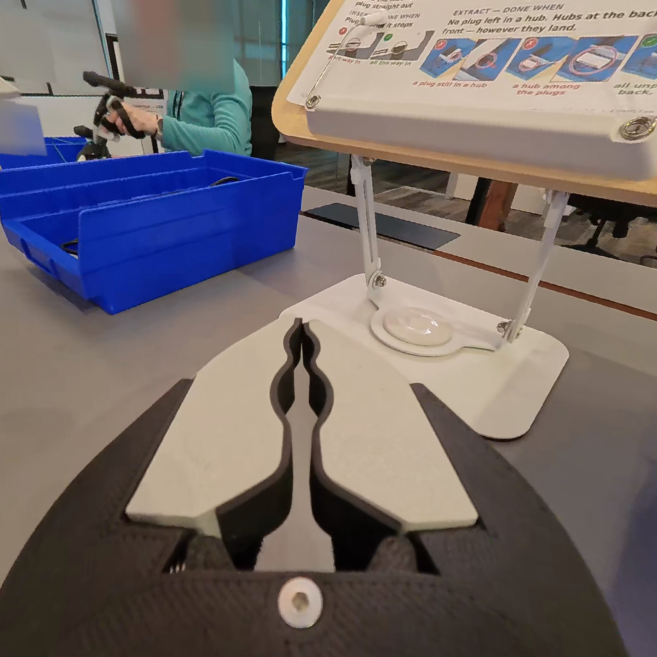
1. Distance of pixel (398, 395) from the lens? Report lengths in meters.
~0.093 m
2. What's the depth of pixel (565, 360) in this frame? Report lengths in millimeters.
~328 mm
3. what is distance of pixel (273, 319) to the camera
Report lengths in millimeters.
~359 mm
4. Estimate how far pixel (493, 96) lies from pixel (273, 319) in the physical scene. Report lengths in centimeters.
~23.5 cm
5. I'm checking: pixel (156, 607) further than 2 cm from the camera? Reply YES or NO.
YES
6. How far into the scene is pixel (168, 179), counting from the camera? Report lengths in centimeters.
~53.6 cm
